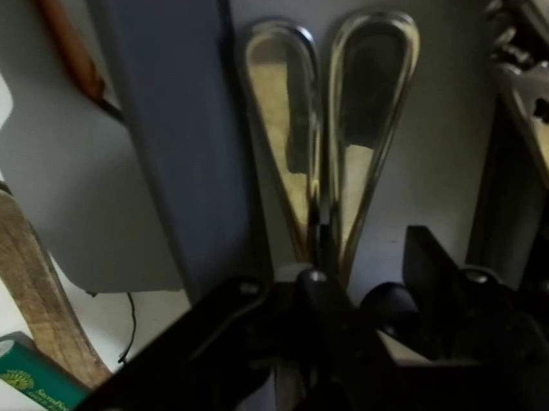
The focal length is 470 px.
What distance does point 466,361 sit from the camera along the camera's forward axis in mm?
98

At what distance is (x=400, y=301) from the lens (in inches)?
7.10

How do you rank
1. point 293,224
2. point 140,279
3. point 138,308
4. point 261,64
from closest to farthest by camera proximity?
point 261,64, point 293,224, point 140,279, point 138,308

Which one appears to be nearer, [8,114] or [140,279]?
[8,114]

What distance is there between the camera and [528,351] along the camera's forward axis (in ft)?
0.295

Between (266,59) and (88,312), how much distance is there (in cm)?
16.2

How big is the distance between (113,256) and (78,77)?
0.073 metres

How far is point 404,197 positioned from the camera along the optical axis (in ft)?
0.581

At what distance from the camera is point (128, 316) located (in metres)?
0.232

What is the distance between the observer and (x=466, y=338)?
107 mm

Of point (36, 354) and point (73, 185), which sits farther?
point (36, 354)

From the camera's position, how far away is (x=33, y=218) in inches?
6.94

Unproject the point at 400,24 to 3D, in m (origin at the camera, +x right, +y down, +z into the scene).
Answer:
(0.035, -0.050, 0.131)

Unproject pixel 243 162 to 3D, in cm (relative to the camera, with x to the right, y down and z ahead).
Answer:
(-1.1, -1.5, 16.2)

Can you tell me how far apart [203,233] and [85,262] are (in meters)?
0.070

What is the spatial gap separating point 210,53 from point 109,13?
39 mm

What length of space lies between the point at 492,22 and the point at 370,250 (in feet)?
0.321

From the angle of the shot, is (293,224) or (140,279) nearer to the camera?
(293,224)

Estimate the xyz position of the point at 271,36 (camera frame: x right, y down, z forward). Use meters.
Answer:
(-0.001, -0.047, 0.131)

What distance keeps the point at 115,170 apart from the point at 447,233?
0.423 ft

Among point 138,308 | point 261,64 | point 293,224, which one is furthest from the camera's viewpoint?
point 138,308

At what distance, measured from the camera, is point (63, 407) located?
25.6 cm

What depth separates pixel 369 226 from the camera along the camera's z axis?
185 millimetres
